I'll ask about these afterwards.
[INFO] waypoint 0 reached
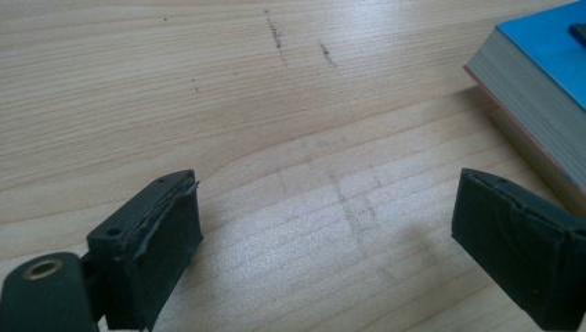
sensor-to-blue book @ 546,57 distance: 10.1 cm
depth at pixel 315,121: 12.8 cm
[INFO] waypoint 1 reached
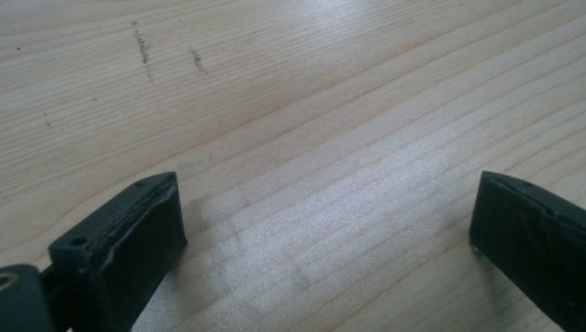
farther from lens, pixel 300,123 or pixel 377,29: pixel 377,29
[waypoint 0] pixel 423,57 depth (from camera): 14.9 cm
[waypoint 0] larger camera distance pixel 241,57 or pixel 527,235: pixel 241,57
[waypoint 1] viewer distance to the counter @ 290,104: 12.1 cm
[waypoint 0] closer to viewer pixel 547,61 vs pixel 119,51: pixel 547,61
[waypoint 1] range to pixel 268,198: 10.3 cm
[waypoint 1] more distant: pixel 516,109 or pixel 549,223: pixel 516,109
